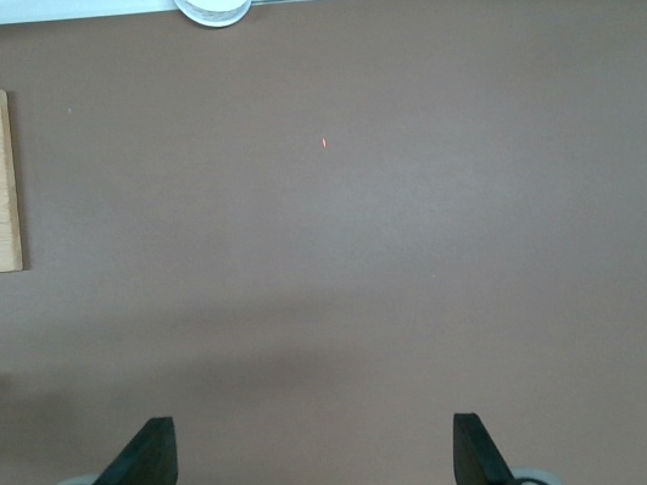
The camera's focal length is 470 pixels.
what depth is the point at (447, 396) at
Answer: 630 mm
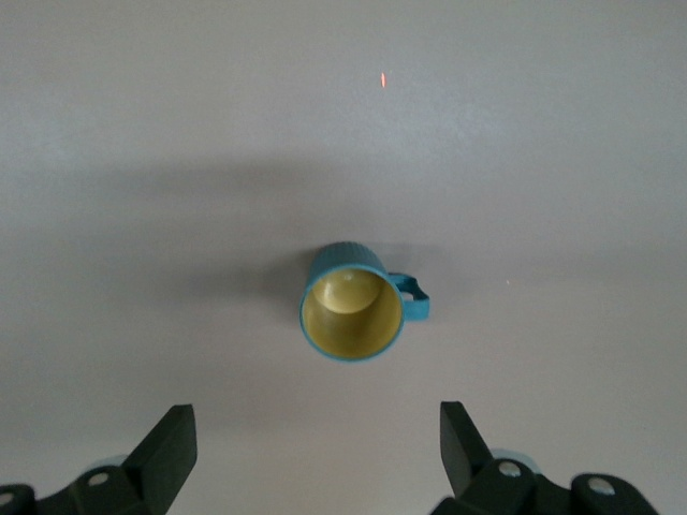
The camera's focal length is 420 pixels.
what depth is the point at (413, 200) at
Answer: 397 mm
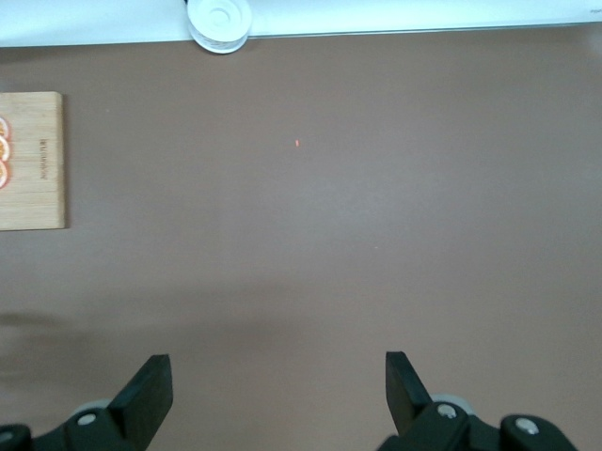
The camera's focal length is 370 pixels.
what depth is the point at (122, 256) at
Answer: 639 mm
